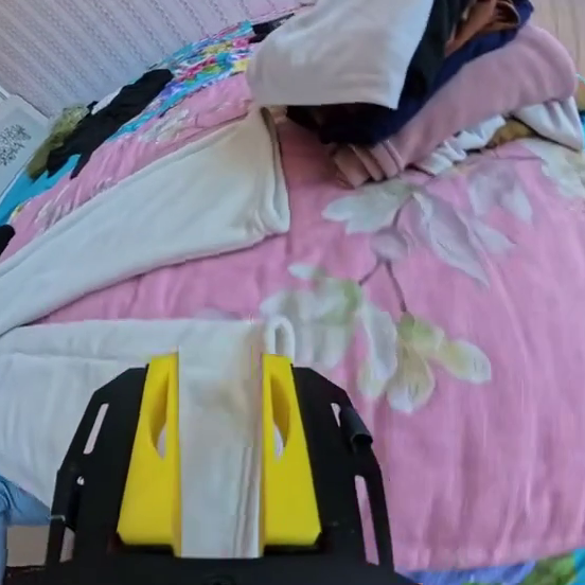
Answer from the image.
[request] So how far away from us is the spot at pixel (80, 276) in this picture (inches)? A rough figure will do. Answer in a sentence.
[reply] The spot at pixel (80, 276) lies at roughly 14 inches from the camera.
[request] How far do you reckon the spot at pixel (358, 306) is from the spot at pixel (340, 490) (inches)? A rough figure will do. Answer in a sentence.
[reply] The direct distance between the spot at pixel (358, 306) and the spot at pixel (340, 490) works out to 7 inches.
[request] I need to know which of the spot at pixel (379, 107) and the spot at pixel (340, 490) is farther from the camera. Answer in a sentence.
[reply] Of the pair the spot at pixel (379, 107) and the spot at pixel (340, 490), the one farther out is the spot at pixel (379, 107).
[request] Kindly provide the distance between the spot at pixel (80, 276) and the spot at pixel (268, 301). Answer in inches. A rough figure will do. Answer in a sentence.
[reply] A straight line from the spot at pixel (80, 276) to the spot at pixel (268, 301) would be 12 inches long.
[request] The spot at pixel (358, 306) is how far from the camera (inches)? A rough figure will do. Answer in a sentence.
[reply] The distance from the camera to the spot at pixel (358, 306) comes out to 9 inches.
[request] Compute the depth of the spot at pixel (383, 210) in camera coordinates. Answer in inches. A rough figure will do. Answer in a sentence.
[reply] From the viewpoint of this photo, the spot at pixel (383, 210) is 11 inches away.
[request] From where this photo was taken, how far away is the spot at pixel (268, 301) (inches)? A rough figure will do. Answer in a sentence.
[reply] From the lens, the spot at pixel (268, 301) is about 10 inches away.
